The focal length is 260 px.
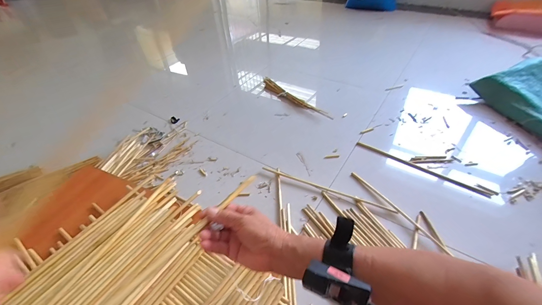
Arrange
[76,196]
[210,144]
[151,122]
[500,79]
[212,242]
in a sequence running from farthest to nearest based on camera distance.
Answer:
[500,79], [151,122], [210,144], [76,196], [212,242]

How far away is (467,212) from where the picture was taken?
0.986 meters

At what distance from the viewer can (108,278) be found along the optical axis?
55.0 cm

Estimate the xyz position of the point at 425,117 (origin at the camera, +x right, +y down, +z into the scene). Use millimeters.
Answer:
(781, -178, 1332)

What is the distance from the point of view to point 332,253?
32.5 cm

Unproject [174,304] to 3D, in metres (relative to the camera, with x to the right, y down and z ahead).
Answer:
(-0.188, 0.296, 0.514)

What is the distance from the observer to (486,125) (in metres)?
1.432

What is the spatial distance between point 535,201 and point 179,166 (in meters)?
1.362

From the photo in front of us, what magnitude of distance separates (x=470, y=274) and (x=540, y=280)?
0.756m

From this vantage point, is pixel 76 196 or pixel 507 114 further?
pixel 507 114

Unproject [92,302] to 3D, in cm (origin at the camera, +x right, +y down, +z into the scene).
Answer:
(-34.8, 29.2, 51.6)

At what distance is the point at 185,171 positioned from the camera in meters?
1.090

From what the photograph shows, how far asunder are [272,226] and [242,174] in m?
0.719

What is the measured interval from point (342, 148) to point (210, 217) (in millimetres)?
887

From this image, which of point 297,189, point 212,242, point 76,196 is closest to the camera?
point 212,242

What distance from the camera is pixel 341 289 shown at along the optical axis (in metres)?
0.279

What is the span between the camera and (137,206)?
0.662 m

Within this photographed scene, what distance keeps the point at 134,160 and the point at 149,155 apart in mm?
68

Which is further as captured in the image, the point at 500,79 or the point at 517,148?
the point at 500,79

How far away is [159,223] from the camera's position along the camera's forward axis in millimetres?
633

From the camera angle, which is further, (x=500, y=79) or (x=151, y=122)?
(x=500, y=79)

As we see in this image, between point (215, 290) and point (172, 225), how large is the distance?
0.621 feet

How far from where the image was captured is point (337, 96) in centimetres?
153.9
